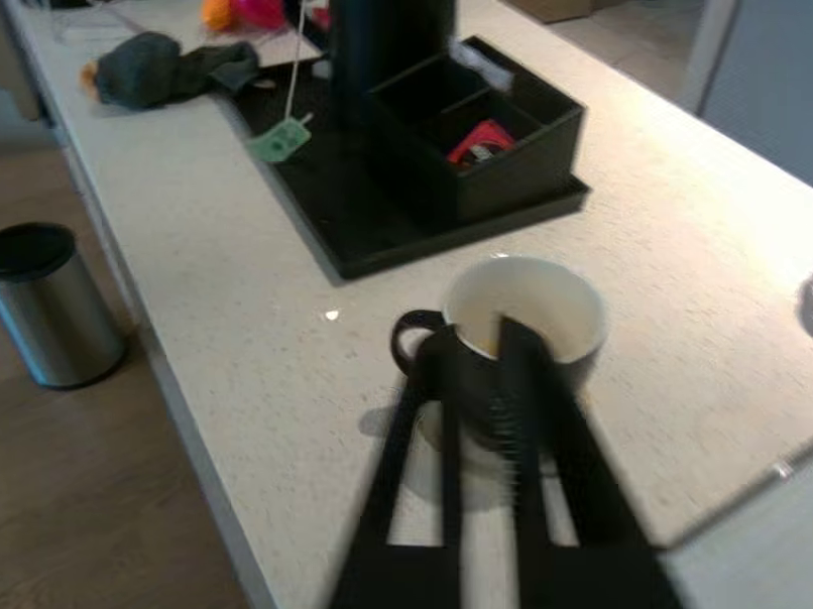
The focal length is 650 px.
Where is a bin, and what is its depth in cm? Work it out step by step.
Pixel: (46, 303)
Edges: (8, 227), (96, 382)
Size in the image = √((96 - 8)² + (382 - 227)²) = 178 px
Real size ≈ 38.2 cm
Depth = focal length · real size / size in the image = 650 · 38.2 / 178 = 139.5 cm
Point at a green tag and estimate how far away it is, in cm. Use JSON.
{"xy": [278, 142], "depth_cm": 62.2}
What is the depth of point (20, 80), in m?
2.244
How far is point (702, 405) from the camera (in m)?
0.434
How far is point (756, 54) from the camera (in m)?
1.540
